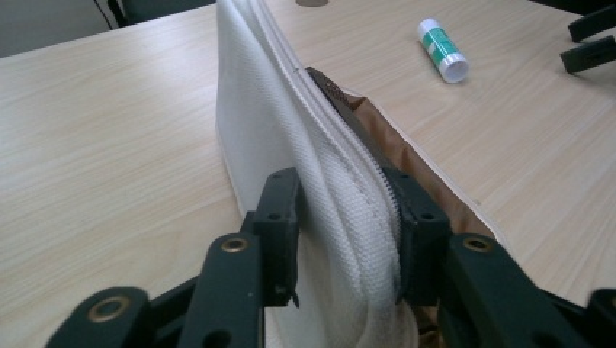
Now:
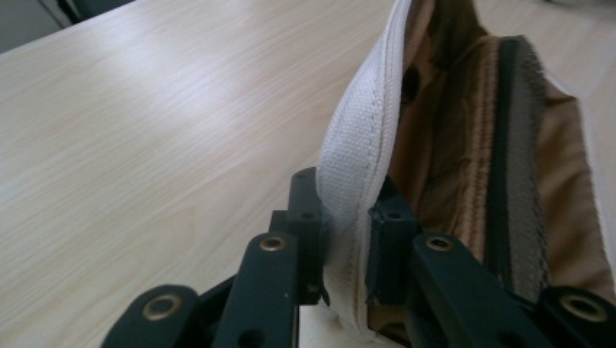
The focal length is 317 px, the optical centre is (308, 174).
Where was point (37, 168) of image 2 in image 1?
[44, 166]
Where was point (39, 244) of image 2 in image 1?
[27, 243]
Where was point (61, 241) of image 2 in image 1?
[48, 243]
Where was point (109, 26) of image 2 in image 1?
[144, 36]
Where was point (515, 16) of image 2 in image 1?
[536, 86]
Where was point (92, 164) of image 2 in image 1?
[95, 170]
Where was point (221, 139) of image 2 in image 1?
[222, 166]
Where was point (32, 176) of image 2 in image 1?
[38, 172]
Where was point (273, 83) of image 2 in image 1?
hidden
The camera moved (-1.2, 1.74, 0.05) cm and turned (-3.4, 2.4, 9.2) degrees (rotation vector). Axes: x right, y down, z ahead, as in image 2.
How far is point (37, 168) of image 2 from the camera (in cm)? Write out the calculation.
Same point in image 1: (44, 166)
Lens distortion: small
With the camera's turn undone = (44, 166) rotated by (3.4, -2.4, -9.2) degrees = (22, 192)
Parallax in y = 192 - 168 = 24 px
Pixels from centre = 192 - 174 = 18 px
Depth = (focal length * move down - pixels from centre * move ahead) / parallax = (317 * 1.74 - 18 * 0.05) / 24 = (551.58 - 0.9) / 24 = 550.68 / 24 = 22.9 cm
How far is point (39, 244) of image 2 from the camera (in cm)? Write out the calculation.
Same point in image 1: (27, 243)
Lens distortion: small
With the camera's turn undone = (27, 243) rotated by (3.4, -2.4, -9.2) degrees = (21, 272)
Parallax in y = 272 - 244 = 28 px
Pixels from centre = 272 - 174 = 98 px
Depth = (focal length * move down - pixels from centre * move ahead) / parallax = (317 * 1.74 - 98 * 0.05) / 28 = (551.58 - 4.9) / 28 = 546.68 / 28 = 19.5 cm
